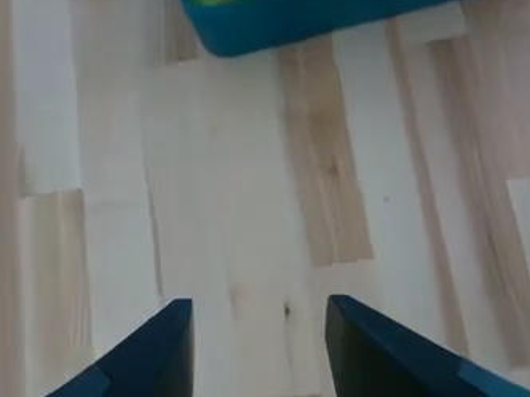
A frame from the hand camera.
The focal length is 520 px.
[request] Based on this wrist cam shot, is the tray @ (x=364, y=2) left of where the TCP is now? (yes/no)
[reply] no
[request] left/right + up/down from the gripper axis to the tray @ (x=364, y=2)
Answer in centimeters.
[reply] right by 8.7 cm, up by 8.0 cm
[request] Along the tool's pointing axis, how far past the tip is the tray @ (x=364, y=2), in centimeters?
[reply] ~25.8 cm
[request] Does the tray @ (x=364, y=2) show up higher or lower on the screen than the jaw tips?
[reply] higher
